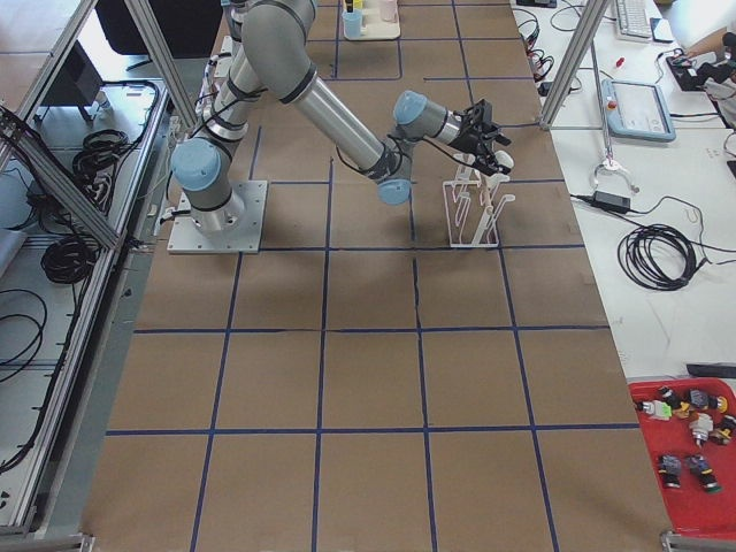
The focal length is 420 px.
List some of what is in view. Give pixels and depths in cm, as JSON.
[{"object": "white wire cup rack", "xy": [469, 224], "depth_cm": 120.6}, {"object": "white keyboard", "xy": [636, 24], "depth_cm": 176.2}, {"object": "black power brick", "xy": [613, 201], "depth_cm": 132.5}, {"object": "red parts tray", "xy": [689, 423], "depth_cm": 100.0}, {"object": "teach pendant tablet", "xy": [633, 110], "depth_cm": 152.2}, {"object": "coiled black cable", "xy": [657, 258], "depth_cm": 123.3}]
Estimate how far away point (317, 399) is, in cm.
97.9
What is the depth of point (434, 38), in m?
1.657
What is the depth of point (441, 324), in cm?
106.6
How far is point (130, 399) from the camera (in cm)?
98.1
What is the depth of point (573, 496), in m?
0.875
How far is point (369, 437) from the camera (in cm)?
93.6
